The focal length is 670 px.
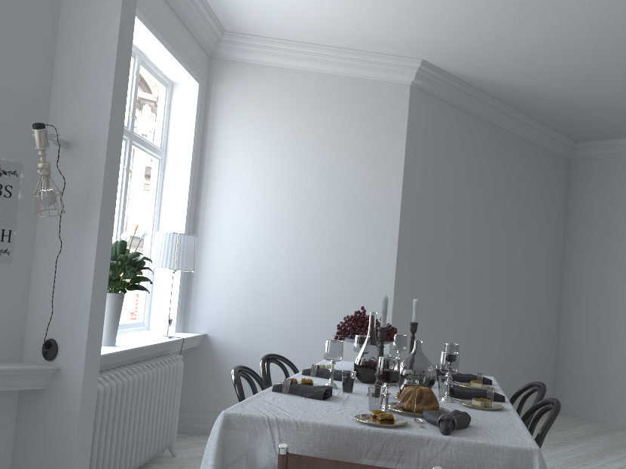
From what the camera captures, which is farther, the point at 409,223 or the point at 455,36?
the point at 409,223

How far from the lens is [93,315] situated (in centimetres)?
307

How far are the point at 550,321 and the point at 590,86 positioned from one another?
3.10m

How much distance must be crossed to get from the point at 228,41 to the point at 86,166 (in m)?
2.88

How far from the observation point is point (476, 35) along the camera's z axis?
5.19 meters

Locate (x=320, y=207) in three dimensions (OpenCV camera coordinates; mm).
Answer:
(66, -233, 5768)

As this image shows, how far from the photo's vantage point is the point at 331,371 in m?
3.00

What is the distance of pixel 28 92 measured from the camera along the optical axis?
3115mm

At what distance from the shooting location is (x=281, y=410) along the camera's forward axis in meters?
2.36

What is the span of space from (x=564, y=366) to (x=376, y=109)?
4.31 m

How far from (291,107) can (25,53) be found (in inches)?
115

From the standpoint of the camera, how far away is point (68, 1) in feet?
10.6

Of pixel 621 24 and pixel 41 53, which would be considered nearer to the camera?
pixel 41 53

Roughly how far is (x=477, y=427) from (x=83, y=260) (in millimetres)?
1866

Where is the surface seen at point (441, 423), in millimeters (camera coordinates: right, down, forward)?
(427, 626, 2184)

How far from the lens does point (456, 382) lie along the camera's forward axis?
3.52m

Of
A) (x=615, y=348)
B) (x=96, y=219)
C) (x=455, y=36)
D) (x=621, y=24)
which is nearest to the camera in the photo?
(x=96, y=219)

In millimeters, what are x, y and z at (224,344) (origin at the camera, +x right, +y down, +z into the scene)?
(-735, 920, 5580)

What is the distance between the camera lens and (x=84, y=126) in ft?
10.3

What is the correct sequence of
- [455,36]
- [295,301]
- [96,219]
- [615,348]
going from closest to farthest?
[96,219], [455,36], [295,301], [615,348]

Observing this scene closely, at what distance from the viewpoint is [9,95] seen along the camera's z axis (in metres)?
3.06

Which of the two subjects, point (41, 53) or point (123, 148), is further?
point (123, 148)

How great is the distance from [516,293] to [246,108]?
3.72 meters
